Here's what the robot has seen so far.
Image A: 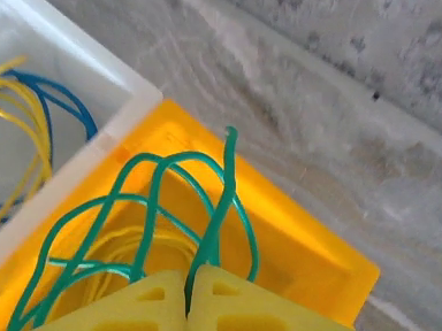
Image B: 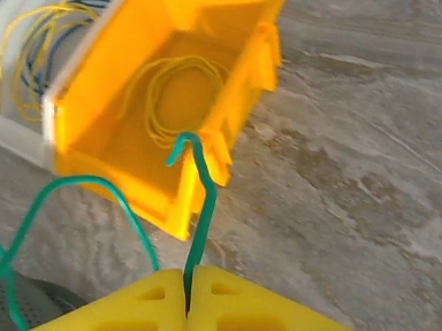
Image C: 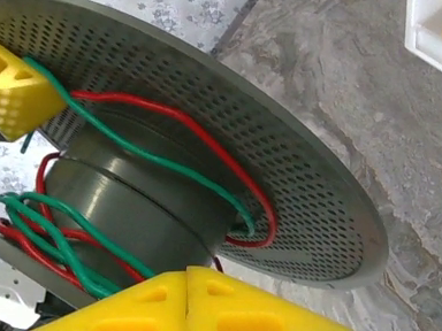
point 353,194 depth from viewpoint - 134 millimetres
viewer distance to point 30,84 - 168 millimetres
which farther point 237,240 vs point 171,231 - Point 237,240
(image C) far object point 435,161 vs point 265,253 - Point 435,161
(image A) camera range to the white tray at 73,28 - 211 millimetres
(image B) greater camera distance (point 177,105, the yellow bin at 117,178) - Point 177,105
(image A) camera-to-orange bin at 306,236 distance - 201 millimetres
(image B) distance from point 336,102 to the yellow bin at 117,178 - 179 millimetres
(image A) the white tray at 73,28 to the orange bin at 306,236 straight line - 146 millimetres
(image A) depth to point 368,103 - 317 millimetres
